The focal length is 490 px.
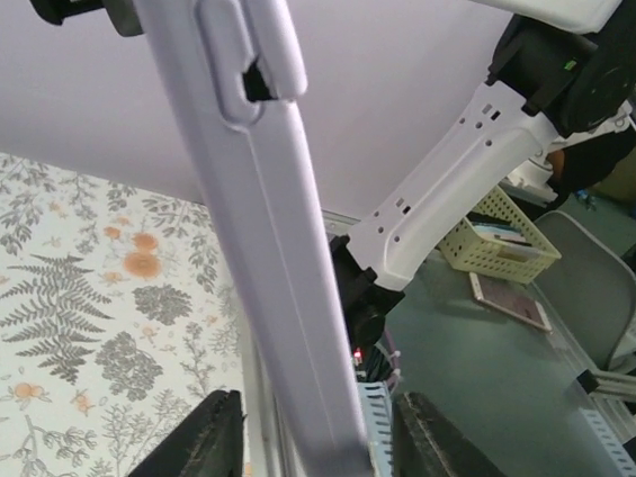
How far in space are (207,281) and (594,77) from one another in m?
0.43

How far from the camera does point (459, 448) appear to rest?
2.65 inches

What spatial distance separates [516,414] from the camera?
0.64 meters

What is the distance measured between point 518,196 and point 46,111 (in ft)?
3.77

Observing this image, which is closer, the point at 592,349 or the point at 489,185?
the point at 489,185

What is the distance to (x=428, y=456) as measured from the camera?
0.230 feet

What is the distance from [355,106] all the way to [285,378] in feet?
2.23

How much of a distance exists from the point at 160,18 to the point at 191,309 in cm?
51.1

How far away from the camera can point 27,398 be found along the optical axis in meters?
0.38

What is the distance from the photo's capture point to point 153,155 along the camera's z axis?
69.2 cm

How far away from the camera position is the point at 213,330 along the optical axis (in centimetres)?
52.0

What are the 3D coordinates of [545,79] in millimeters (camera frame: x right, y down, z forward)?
(173, -121, 372)

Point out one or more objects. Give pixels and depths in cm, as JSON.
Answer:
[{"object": "lilac phone case", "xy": [270, 255], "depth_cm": 5.6}]

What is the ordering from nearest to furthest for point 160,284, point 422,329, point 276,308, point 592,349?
1. point 276,308
2. point 160,284
3. point 422,329
4. point 592,349

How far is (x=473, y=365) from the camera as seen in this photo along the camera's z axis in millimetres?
680

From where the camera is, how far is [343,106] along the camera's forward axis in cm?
70.9

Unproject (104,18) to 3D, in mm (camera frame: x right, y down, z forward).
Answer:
(-253, -260, 569)

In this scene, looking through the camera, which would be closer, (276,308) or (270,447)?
(276,308)
